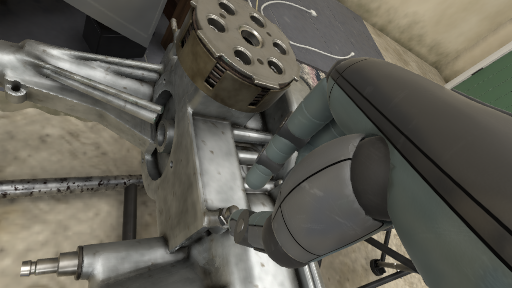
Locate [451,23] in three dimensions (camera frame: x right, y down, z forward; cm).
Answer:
(157.7, -97.2, 231.3)

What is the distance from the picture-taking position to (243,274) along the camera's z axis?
226 mm

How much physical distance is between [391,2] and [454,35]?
80.5cm

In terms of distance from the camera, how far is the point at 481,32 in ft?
8.03

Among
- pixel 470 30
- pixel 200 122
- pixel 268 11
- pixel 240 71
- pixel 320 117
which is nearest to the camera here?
pixel 320 117

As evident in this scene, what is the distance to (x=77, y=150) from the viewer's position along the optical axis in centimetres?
50.1

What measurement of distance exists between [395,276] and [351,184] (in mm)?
615

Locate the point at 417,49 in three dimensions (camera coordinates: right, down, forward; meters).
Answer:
(1.410, -0.825, 2.503)

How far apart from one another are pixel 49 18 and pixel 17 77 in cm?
40.0

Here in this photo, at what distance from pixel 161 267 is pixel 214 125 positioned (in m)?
0.14

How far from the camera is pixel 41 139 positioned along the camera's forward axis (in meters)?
0.48

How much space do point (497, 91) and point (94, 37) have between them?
2.80m

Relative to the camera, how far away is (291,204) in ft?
0.34

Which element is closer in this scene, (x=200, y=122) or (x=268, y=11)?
(x=200, y=122)

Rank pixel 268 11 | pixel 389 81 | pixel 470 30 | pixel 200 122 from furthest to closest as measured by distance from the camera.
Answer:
pixel 470 30, pixel 268 11, pixel 200 122, pixel 389 81

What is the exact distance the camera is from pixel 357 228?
3.54 inches

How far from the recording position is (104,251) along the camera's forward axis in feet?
0.78

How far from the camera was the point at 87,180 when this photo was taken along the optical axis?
0.46 metres

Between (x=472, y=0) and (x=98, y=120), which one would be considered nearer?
(x=98, y=120)

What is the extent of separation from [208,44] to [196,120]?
0.255 feet

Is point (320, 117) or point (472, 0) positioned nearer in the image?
point (320, 117)

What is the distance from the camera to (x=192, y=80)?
0.24 meters

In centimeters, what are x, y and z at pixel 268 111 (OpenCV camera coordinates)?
(1.5, -3.9, 34.2)
